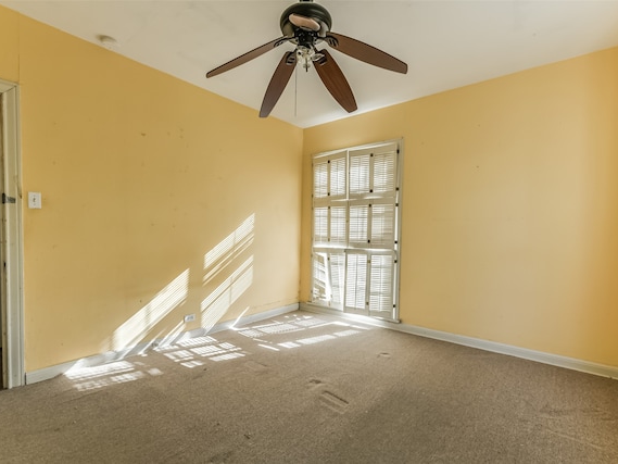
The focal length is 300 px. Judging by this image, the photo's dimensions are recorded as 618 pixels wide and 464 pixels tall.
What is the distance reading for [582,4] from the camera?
2.09 meters

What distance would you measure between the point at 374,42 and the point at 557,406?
3054 mm

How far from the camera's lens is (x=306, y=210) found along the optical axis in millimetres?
4611

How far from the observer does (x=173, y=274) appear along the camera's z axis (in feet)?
10.1

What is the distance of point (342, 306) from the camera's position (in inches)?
165

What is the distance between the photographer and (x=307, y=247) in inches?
181

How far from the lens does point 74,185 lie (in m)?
2.39

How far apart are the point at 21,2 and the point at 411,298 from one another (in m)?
4.34

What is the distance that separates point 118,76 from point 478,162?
359cm

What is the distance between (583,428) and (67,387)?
3528mm

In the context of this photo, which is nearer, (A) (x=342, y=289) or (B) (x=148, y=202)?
(B) (x=148, y=202)

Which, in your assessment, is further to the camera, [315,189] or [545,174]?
[315,189]

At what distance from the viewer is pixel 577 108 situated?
8.92ft

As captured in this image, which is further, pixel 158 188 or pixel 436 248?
pixel 436 248

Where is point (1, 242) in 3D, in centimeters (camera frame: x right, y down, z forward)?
(-225, 8, 209)

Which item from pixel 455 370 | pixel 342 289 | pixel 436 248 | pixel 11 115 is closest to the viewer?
pixel 11 115

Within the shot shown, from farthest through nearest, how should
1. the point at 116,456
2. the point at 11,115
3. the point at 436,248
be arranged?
the point at 436,248 > the point at 11,115 > the point at 116,456

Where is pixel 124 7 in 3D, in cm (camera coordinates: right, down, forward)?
(-131, -159, 207)

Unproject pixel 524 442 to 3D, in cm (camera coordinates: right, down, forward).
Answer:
(124, 122, 178)

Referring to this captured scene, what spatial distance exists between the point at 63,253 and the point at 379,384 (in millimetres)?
2749

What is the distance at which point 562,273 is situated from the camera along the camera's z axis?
279 cm

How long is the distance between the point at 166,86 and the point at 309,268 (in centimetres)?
298

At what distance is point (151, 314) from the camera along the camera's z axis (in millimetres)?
2900
